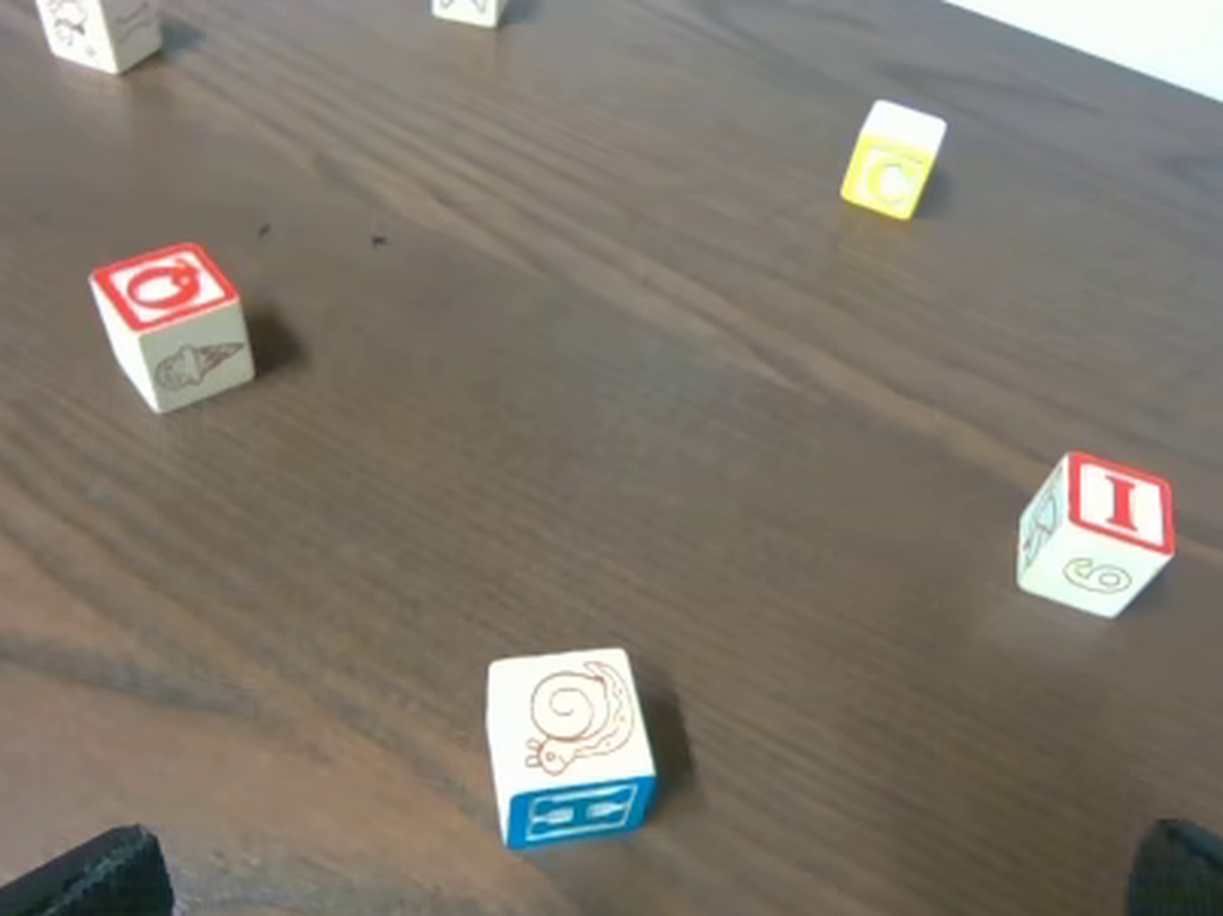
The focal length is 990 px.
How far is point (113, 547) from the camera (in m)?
0.246
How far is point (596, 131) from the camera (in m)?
0.399
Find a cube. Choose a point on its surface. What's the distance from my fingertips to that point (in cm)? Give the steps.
Where the fingertips would meet: at (631, 902), depth ≈ 9.5 cm
Cube: at (1100, 526), depth ≈ 25.9 cm
Forward = object depth − fingertip depth = 25.9 − 9.5 = 16.4 cm
Right of the fingertips ≈ 12.3 cm
Down from the fingertips ≈ -3.9 cm
Total distance = √(forward² + right² + down²) = √(16.4² + 12.3² + (-3.9)²) = 20.9 cm
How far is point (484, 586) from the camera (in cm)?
25.5
